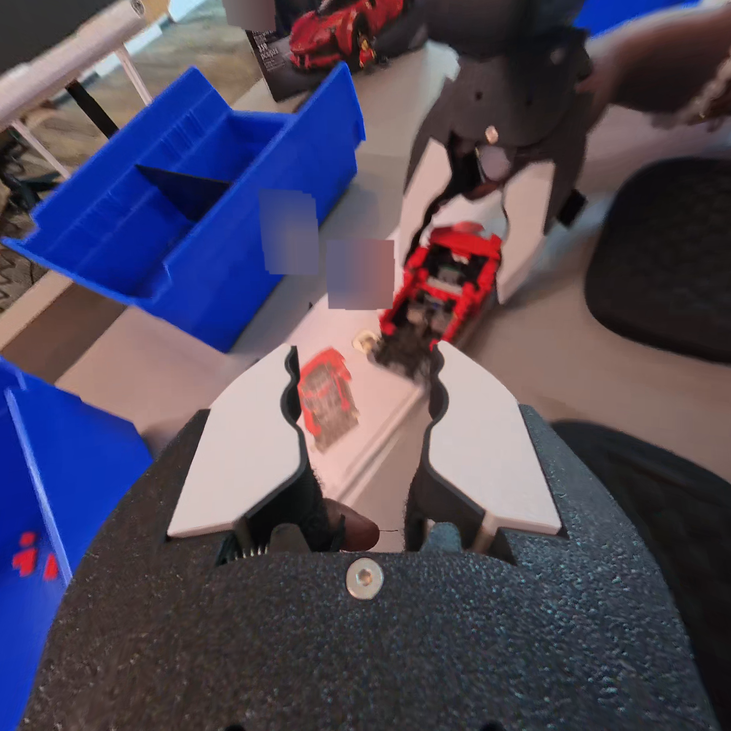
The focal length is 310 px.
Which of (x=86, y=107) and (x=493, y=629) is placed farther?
(x=86, y=107)

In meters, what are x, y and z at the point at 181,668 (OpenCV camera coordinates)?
(-0.025, 0.041, 0.041)

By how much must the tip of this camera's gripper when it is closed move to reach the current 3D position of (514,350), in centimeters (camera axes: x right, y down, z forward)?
(11.4, -0.2, 9.0)

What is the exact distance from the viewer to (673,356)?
20.8 centimetres

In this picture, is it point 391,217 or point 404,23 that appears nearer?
point 391,217

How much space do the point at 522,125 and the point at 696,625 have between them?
0.881 ft

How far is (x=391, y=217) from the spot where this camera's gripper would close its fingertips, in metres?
0.240

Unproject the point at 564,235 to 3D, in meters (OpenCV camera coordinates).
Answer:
(0.175, -0.115, 0.270)

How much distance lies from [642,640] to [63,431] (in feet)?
0.855

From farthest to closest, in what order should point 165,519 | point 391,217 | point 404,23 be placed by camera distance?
point 404,23 → point 391,217 → point 165,519

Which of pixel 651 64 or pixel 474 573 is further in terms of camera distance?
pixel 651 64

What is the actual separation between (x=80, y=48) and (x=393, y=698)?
524 mm

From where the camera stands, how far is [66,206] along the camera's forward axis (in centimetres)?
30.2

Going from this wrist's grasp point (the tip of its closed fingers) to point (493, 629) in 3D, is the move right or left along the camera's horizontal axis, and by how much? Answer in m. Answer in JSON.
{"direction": "right", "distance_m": 0.019}

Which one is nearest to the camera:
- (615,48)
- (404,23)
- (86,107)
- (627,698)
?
(627,698)

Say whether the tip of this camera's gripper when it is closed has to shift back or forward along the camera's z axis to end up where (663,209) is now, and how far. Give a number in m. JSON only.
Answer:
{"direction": "forward", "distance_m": 0.094}

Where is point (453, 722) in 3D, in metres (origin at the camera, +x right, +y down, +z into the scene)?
(0.011, 0.043, 0.037)

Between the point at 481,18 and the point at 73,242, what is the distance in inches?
15.59

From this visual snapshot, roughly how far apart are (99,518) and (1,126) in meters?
0.390

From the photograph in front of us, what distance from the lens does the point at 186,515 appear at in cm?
6.3

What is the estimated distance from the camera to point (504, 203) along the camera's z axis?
0.206m

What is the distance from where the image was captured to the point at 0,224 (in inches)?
80.73

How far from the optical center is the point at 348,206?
354mm

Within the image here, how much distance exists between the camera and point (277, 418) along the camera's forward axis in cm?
8.7

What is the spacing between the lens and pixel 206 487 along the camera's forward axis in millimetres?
69

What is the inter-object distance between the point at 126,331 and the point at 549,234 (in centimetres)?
44.4

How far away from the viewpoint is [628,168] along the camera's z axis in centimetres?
28.8
